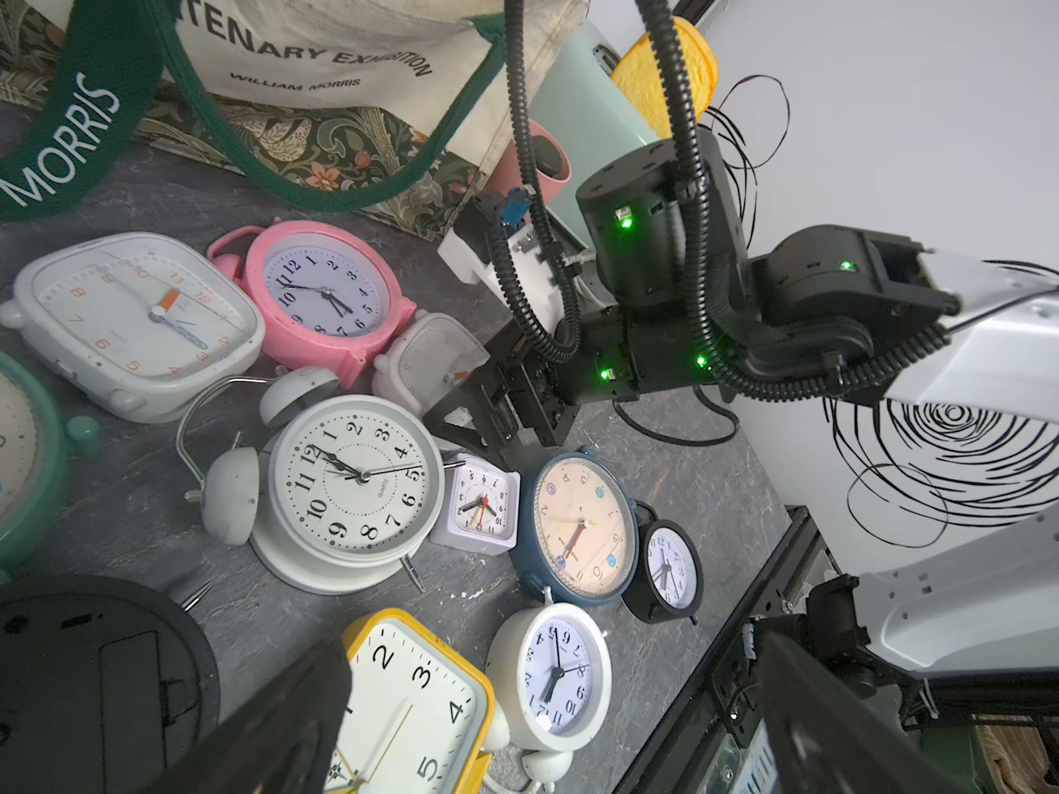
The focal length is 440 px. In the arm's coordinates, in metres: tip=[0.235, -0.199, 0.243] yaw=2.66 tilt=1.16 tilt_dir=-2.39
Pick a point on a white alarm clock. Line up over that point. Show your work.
White alarm clock: at (124, 309)
Where the gripper would land: (304, 687)
Gap right in the image: about -0.145 m
Gap up in the image: about 0.163 m
Image right, in the arm's axes = (cos(yaw), sin(yaw)) = (cos(2.66), sin(2.66)) = (-0.886, 0.463)
Image up, in the arm's axes = (-sin(yaw), cos(yaw)) = (-0.463, -0.886)
Move = gap right * image right + gap up * image up = -0.145 * (-0.886, 0.463) + 0.163 * (-0.463, -0.886) = (0.053, -0.212) m
Goal = tip + move = (0.235, -0.199) + (0.053, -0.212) = (0.288, -0.411) m
Length of the move = sqrt(0.053^2 + (-0.212)^2) = 0.219 m
Lined up before moving (within 0.02 m)? 0.219 >= 0.02, so no
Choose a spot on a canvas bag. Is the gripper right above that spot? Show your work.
Canvas bag: at (190, 34)
Where the gripper would land: (304, 687)
Gap right in the image: about -0.158 m
Gap up in the image: about 0.268 m
Image right, in the arm's axes = (cos(yaw), sin(yaw)) = (cos(2.66), sin(2.66)) = (-0.886, 0.463)
Image up, in the arm's axes = (-sin(yaw), cos(yaw)) = (-0.463, -0.886)
Move = gap right * image right + gap up * image up = -0.158 * (-0.886, 0.463) + 0.268 * (-0.463, -0.886) = (0.016, -0.311) m
Goal = tip + move = (0.235, -0.199) + (0.016, -0.311) = (0.251, -0.510) m
Length of the move = sqrt(0.016^2 + (-0.311)^2) = 0.311 m
Lined up (within 0.02 m)? 0.311 >= 0.02, so no
